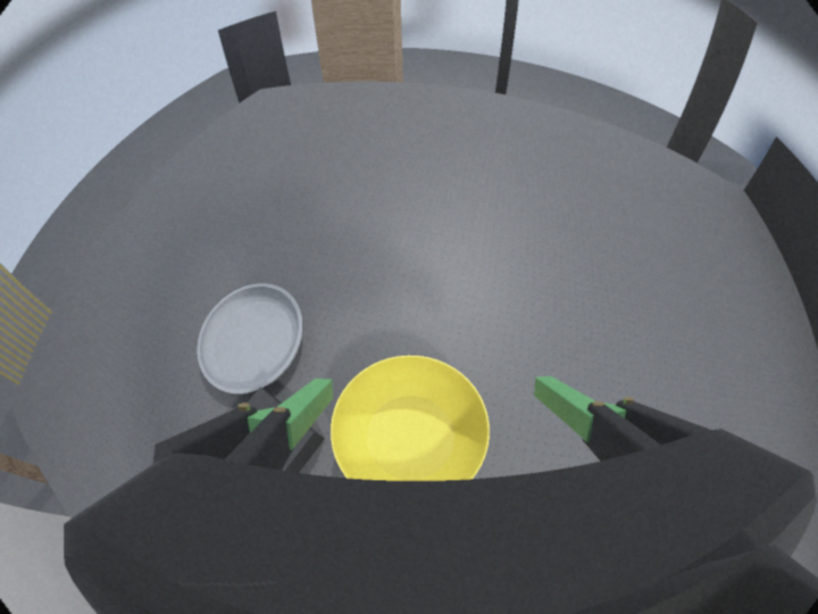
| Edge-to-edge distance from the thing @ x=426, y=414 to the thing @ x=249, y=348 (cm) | 7.6 |
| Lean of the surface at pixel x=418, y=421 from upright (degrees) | 90 |
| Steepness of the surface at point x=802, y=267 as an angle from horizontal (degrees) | 90 |
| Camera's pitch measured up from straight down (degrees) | 32 |
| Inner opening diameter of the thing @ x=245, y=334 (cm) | 12.3 |
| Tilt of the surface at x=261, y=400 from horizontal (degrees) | 1 |
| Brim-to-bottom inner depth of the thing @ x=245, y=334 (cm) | 1.3 |
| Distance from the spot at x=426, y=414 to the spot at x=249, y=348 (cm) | 19.9 |
